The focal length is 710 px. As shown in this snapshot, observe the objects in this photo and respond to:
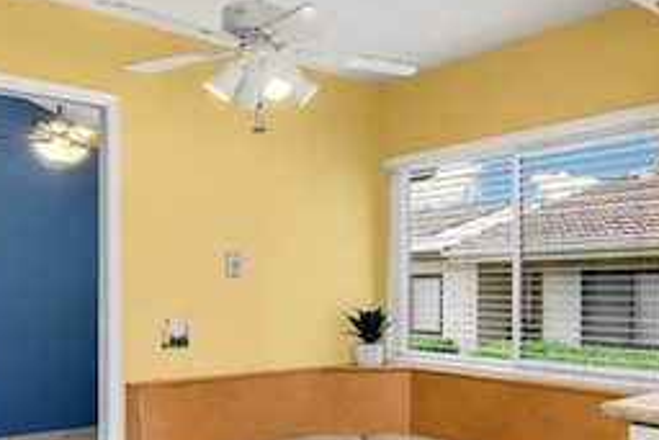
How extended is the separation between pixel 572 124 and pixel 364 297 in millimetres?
1681

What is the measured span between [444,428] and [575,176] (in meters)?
1.46

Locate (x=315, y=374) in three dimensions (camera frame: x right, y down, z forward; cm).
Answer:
(-6, 86, 390)

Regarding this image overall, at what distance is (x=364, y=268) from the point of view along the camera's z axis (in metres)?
4.38

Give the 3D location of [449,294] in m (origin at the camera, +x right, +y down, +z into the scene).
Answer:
(0.71, 0.44, 4.05)

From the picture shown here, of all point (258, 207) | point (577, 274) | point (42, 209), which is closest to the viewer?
point (577, 274)

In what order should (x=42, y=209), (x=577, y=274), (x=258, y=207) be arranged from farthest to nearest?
(x=42, y=209) → (x=258, y=207) → (x=577, y=274)

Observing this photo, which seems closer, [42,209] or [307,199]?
[307,199]

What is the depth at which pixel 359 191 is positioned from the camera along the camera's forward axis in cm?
441

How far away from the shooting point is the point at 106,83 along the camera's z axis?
11.8ft

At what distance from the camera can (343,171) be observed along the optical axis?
14.3 feet

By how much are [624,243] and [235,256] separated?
198 cm

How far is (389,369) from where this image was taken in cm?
388

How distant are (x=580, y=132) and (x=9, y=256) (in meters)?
4.86

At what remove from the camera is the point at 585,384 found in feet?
9.80

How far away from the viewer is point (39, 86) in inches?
136

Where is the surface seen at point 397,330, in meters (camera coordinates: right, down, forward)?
(0.43, 0.68, 4.28)

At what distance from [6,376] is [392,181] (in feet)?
12.4

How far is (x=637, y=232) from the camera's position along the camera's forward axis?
3053mm

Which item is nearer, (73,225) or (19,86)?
(19,86)

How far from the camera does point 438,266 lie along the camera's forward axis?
4129 millimetres

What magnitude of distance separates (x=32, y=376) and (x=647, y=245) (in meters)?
5.24
